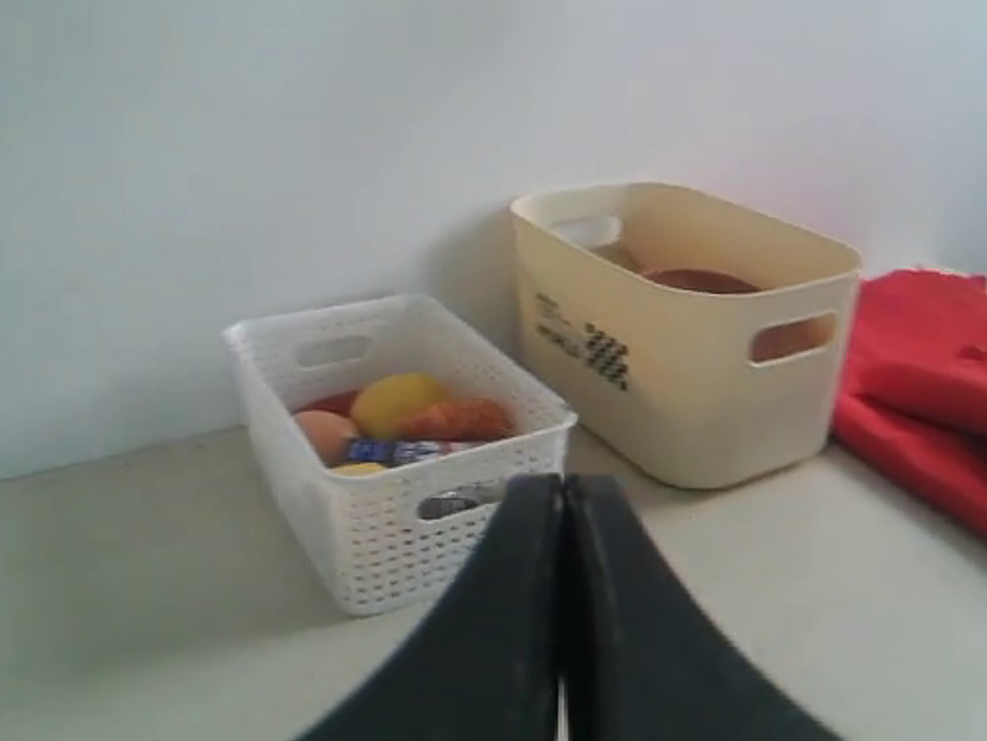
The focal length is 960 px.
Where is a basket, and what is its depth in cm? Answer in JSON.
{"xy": [382, 557], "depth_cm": 48.5}
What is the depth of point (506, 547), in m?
0.095
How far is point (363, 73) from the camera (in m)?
0.629
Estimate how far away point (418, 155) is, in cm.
67.1
